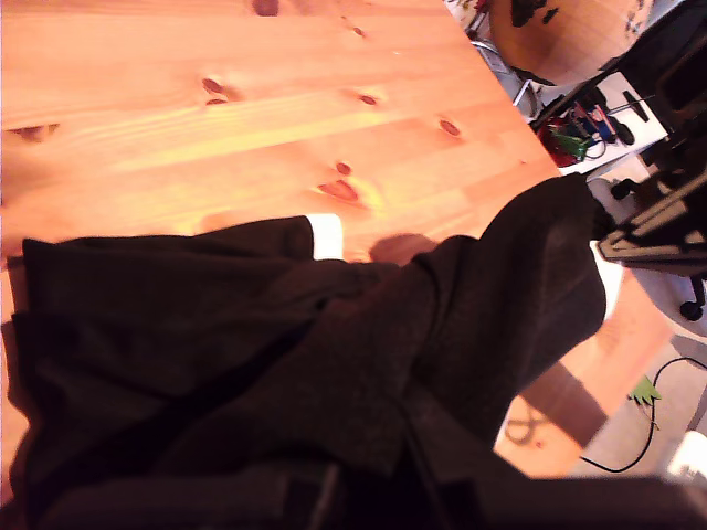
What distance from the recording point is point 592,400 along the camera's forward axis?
19.72 inches

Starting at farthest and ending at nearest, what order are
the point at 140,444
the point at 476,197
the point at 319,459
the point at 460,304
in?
the point at 476,197 > the point at 140,444 > the point at 460,304 > the point at 319,459

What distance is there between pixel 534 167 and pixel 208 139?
41.2 cm

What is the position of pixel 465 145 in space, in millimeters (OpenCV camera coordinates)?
(116, -153, 585)

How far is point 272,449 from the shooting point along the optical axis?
8.8 cm

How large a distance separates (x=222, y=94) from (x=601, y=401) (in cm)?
46.5

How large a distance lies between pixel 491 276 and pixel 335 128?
1.175ft

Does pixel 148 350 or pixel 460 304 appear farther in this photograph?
pixel 148 350

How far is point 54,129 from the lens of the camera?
0.346 m

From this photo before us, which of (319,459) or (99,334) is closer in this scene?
(319,459)

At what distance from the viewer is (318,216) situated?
0.404 meters

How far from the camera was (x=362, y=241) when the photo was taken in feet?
1.444

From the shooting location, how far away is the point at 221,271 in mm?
324

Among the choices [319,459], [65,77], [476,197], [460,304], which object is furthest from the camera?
[476,197]

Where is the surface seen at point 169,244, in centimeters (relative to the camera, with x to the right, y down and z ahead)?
(-12.8, -2.0, 32.7)

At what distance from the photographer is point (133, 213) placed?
347 millimetres

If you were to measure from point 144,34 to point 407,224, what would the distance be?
0.279m

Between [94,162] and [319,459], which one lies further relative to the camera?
[94,162]

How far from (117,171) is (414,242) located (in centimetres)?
25.4

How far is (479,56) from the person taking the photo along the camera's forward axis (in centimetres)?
69.6

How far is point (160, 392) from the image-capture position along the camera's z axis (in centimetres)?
27.9

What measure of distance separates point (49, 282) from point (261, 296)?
120mm

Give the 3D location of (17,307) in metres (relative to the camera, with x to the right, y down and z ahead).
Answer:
(-0.200, 0.019, 0.288)
